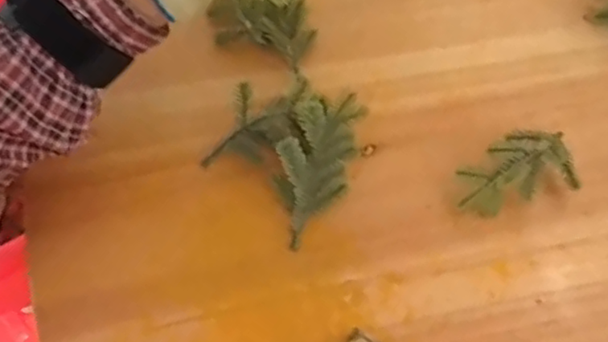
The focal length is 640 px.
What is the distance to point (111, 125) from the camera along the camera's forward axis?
389 millimetres

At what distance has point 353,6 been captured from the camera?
1.436 feet

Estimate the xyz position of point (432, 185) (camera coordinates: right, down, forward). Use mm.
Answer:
(74, 9, 369)

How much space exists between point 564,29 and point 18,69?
348 mm

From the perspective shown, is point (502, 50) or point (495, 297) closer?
point (495, 297)

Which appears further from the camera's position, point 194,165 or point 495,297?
point 194,165

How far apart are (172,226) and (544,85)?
0.250 metres

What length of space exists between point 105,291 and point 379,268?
0.143 meters

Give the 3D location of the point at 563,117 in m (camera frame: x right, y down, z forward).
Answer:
(0.161, -0.033, 0.396)

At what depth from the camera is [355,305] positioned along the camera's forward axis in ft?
1.088

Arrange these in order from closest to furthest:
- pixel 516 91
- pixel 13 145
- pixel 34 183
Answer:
pixel 13 145 < pixel 34 183 < pixel 516 91

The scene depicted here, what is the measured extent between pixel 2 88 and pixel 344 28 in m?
0.226

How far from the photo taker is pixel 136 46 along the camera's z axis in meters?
0.306

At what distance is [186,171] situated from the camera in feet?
1.227

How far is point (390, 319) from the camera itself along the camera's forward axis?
12.88 inches

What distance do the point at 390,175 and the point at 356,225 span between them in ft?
0.131

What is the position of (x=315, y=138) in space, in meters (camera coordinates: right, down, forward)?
(0.007, -0.018, 0.359)

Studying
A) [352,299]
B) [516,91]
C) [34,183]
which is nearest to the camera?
[352,299]

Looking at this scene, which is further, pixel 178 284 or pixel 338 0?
pixel 338 0

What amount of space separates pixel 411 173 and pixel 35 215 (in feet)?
0.707

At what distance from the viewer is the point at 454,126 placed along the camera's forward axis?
395 millimetres

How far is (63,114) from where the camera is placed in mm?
304

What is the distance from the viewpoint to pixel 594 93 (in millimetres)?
407
